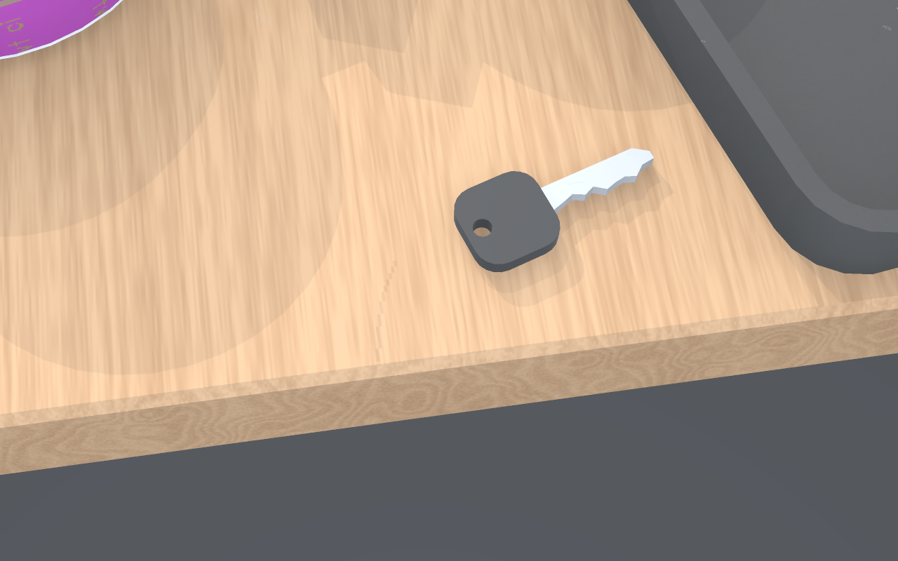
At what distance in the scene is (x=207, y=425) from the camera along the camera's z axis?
278 millimetres

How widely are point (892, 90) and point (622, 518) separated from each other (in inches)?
31.61

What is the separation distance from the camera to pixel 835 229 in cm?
26.5

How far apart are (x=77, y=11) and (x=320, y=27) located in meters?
0.051

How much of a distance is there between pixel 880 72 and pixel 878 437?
33.64 inches

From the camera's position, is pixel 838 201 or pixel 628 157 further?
pixel 628 157

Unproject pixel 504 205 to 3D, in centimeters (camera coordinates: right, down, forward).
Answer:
(1.1, -1.5, 27.9)

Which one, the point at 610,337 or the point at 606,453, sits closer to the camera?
the point at 610,337

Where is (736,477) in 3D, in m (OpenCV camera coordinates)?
(0.225, 0.154, 1.080)

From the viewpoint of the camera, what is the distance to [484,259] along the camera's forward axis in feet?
0.899

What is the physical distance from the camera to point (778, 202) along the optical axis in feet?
0.905

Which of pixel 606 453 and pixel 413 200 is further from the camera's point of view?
pixel 606 453

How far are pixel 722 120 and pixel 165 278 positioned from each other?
0.118 meters

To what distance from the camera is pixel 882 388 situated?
43.87 inches

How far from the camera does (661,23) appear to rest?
0.294 meters

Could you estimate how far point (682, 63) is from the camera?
0.959 feet

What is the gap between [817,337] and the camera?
0.285 meters

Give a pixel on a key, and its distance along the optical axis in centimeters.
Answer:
[532, 209], 27.9 centimeters
